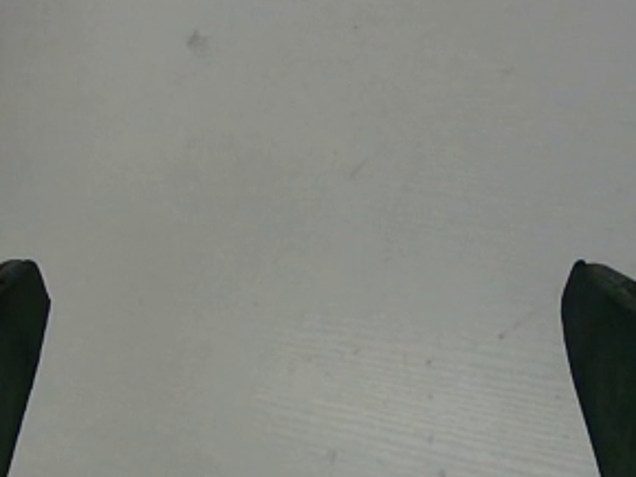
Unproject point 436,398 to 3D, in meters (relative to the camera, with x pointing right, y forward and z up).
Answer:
(0.054, 0.406, -0.073)

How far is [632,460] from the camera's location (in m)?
0.120

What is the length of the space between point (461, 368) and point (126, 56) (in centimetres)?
30.3

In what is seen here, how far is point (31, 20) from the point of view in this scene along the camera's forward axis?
0.608m

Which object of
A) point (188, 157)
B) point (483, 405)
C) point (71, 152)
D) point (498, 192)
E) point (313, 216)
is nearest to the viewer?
point (483, 405)

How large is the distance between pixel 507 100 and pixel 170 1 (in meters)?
0.244

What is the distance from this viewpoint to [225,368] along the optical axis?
0.451 m

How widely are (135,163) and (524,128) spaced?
23.2cm

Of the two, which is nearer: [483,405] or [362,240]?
[483,405]

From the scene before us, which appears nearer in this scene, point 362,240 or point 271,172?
point 362,240

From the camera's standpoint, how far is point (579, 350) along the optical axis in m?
0.143

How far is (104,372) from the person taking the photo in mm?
477

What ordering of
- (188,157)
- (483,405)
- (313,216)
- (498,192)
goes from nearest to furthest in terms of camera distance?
(483,405)
(498,192)
(313,216)
(188,157)

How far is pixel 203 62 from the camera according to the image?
20.97 inches

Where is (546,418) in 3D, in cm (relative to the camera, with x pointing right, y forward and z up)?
(9.9, 38.5, -7.7)

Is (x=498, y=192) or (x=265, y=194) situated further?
(x=265, y=194)

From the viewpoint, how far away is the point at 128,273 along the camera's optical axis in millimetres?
494

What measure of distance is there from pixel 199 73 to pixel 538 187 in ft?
0.734

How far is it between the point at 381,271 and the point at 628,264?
0.116 m

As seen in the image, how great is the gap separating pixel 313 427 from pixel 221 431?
49 millimetres

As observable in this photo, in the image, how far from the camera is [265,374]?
0.442m

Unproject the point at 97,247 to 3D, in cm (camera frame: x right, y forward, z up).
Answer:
(-12.9, 50.9, -0.5)

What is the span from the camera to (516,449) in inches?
15.18
